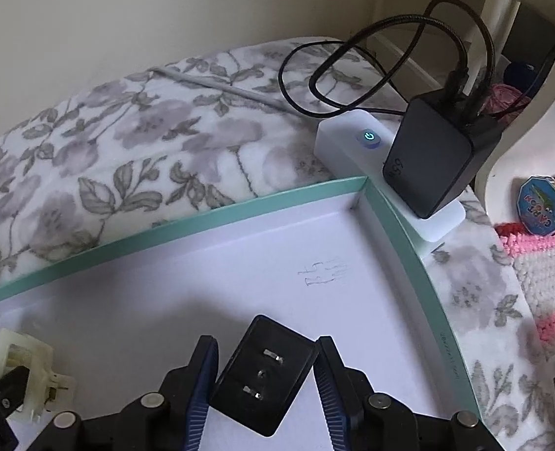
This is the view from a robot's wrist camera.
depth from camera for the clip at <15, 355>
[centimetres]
10.6
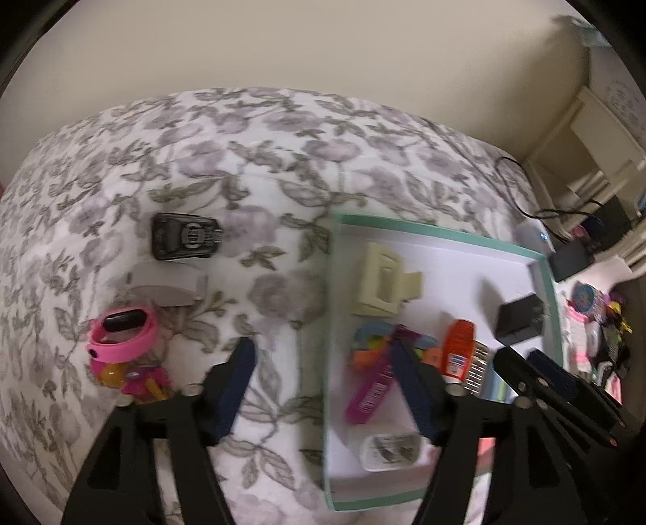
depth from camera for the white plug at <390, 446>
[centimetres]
12.6
